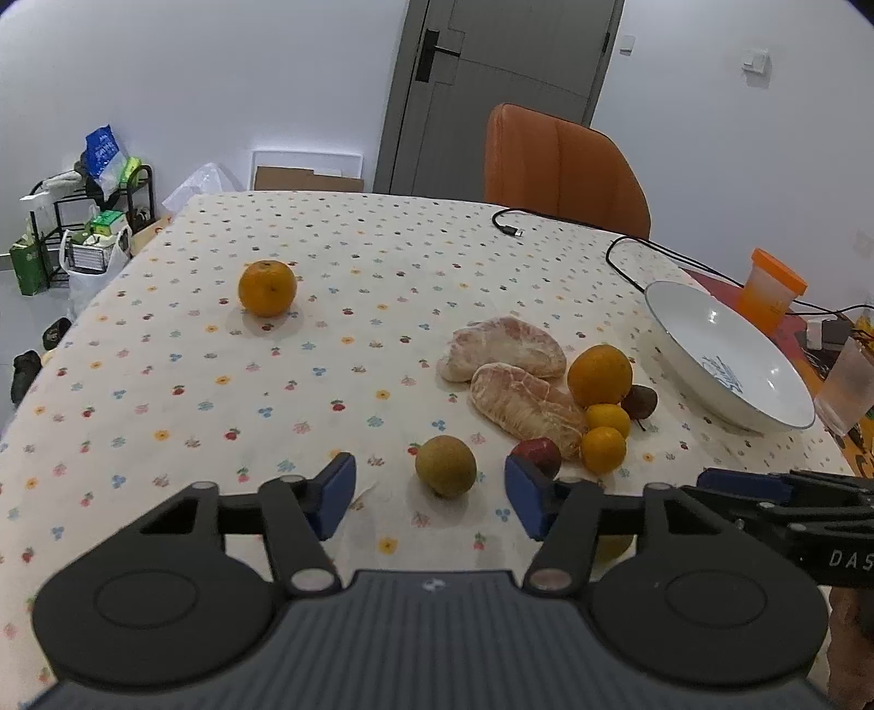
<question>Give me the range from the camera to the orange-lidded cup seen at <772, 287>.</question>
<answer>Maybe 42 centimeters.</answer>
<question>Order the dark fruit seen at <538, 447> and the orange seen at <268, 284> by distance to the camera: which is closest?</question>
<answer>That would be the dark fruit.</answer>
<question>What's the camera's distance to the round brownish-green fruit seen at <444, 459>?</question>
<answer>17 centimeters from the camera.</answer>
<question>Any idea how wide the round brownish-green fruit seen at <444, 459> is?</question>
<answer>About 3 centimeters, judging by the image.</answer>
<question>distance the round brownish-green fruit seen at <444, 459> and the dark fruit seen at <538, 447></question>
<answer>It's about 5 centimeters.</answer>
